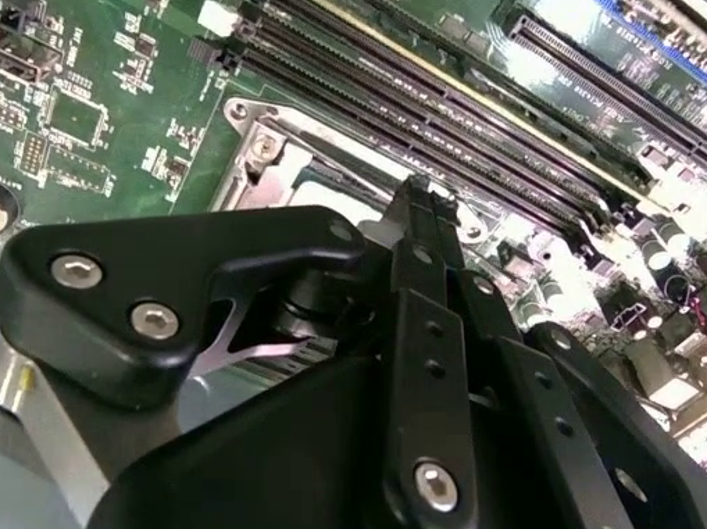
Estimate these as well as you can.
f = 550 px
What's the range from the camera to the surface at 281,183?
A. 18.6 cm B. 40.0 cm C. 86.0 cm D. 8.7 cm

A.

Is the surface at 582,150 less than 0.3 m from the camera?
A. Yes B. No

A.

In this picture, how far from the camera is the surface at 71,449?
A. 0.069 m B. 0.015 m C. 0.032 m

A.

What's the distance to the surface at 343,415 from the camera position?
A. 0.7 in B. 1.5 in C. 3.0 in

C.

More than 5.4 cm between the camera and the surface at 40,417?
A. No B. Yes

B.

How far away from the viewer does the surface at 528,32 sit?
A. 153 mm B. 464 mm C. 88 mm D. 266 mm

A.

